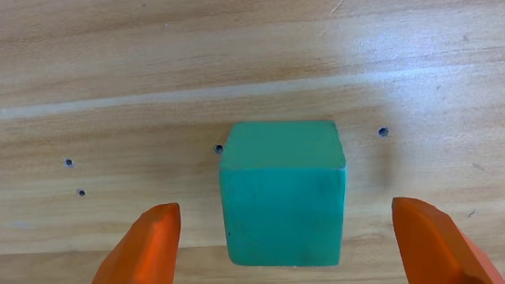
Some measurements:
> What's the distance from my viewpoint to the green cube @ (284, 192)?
Roughly 11.5 cm.
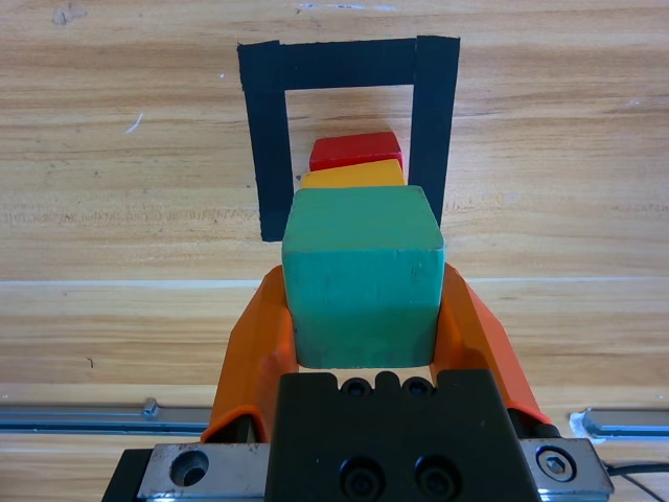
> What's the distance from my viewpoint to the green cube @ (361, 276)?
Roughly 10.6 cm.
